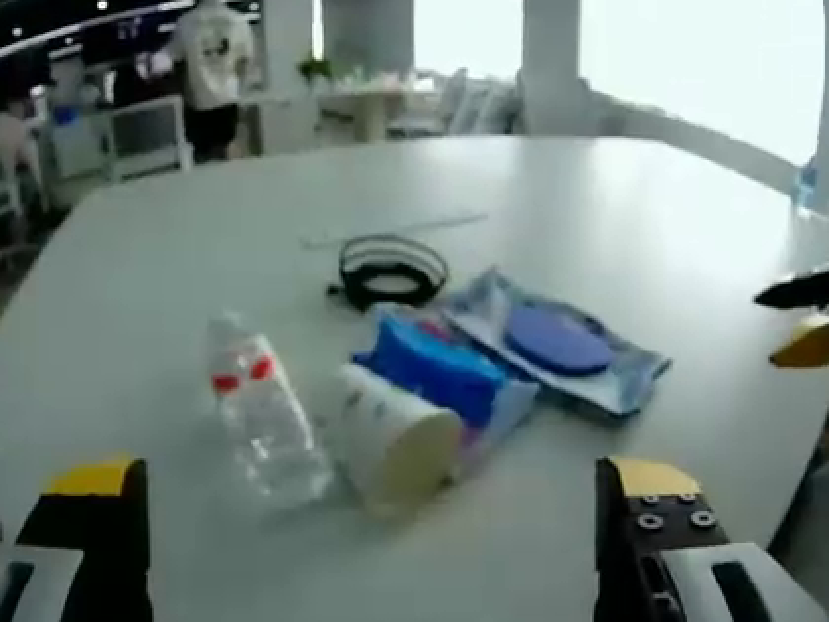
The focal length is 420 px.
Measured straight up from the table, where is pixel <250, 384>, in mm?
53 mm
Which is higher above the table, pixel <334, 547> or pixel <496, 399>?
Pixel <496, 399>
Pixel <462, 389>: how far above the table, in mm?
37 mm
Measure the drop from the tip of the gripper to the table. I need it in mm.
122 mm
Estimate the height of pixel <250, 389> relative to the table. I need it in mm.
52 mm
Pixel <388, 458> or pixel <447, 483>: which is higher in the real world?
Pixel <388, 458>
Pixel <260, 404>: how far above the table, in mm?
50 mm
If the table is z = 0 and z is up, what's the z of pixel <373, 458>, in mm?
51 mm
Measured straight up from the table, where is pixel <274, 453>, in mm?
32 mm
